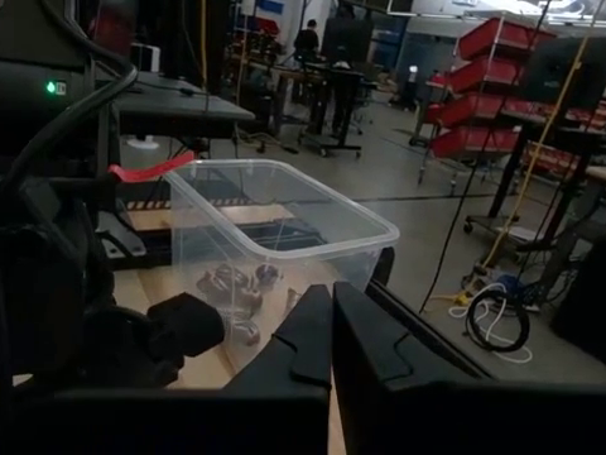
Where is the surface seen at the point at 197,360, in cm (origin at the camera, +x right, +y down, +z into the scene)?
(-10.8, 13.6, 41.2)

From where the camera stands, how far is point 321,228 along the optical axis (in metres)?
0.54

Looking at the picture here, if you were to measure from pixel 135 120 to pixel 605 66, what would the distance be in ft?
9.00

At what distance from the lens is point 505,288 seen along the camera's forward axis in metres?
2.26

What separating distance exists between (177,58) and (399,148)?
4.62m

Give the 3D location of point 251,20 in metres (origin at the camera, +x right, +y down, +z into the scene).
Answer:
(-0.578, -2.300, 4.550)

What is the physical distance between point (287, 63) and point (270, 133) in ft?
2.63

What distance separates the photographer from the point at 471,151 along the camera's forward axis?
3876 millimetres

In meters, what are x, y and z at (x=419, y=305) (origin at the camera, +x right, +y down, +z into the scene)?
(0.621, 0.417, 2.238)

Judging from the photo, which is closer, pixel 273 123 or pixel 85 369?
pixel 85 369

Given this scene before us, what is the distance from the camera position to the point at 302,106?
499.8 centimetres

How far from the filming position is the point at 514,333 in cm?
210.1

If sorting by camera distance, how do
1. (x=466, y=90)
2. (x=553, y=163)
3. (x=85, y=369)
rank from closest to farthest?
(x=85, y=369) < (x=466, y=90) < (x=553, y=163)

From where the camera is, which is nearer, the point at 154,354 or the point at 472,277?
the point at 154,354

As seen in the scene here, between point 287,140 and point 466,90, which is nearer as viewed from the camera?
point 466,90

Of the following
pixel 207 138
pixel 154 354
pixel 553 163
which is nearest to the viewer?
pixel 154 354

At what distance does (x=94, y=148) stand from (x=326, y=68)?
4.38 metres

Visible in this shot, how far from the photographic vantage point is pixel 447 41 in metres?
5.08

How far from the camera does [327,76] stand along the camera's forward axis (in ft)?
14.15

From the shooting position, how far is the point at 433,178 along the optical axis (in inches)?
182.44

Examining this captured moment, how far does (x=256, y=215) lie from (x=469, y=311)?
1.81 meters

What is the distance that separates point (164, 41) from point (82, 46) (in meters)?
0.99

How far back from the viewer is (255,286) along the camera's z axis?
0.37m
